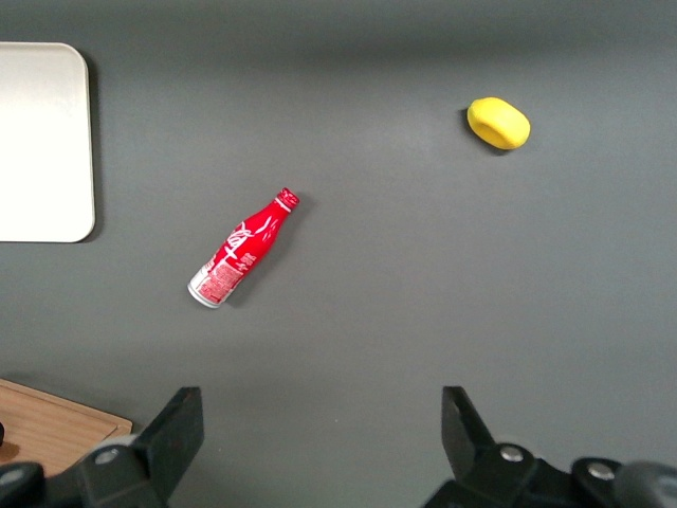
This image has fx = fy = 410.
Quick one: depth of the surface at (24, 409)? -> 56.9 cm.
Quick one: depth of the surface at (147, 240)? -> 57.5 cm.
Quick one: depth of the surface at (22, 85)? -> 55.6 cm.
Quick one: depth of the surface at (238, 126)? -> 56.2 cm.
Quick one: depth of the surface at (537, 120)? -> 56.0 cm.
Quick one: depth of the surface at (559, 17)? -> 54.8 cm.
